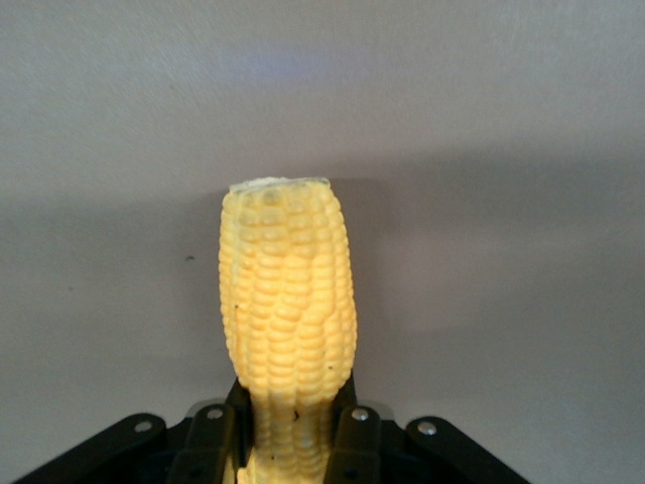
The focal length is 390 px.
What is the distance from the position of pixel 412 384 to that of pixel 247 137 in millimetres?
133

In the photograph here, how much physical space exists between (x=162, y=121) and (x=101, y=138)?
2.5 cm

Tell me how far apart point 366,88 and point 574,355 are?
0.153 meters

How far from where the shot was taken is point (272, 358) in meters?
0.120

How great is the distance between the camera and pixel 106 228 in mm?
160

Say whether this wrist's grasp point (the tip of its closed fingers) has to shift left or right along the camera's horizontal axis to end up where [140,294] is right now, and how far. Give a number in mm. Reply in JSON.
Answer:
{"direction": "left", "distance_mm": 70}

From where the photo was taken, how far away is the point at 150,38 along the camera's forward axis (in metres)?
0.139

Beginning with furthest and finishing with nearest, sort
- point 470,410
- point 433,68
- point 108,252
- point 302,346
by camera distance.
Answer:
point 470,410
point 108,252
point 433,68
point 302,346

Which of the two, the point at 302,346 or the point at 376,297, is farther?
the point at 376,297

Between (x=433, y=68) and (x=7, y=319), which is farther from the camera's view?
(x=7, y=319)

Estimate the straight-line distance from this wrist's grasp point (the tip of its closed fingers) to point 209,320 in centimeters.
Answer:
4.9

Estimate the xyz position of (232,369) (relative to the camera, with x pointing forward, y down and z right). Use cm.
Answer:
(18.1, 5.8, -4.3)

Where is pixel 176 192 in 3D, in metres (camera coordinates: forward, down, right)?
(0.156, -0.021, -0.059)

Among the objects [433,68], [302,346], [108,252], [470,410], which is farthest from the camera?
[470,410]

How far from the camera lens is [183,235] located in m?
0.161

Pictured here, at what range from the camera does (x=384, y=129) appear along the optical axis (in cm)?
14.9

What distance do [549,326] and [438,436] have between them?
3.97 inches

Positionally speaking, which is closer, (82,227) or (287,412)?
(287,412)

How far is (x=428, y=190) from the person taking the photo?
156 mm

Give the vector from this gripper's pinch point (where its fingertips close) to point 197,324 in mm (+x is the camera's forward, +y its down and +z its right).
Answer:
(10, -24, -46)

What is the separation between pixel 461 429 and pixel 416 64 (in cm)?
16.8

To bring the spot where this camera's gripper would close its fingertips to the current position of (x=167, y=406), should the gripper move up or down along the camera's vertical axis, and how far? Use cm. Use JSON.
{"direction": "down", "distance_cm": 1.9}

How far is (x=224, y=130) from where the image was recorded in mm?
149

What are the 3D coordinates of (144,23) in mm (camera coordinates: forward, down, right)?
(138, -78, -64)

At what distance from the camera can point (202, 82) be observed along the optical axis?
14.4 cm

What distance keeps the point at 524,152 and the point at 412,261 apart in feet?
0.200

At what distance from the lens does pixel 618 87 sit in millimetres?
144
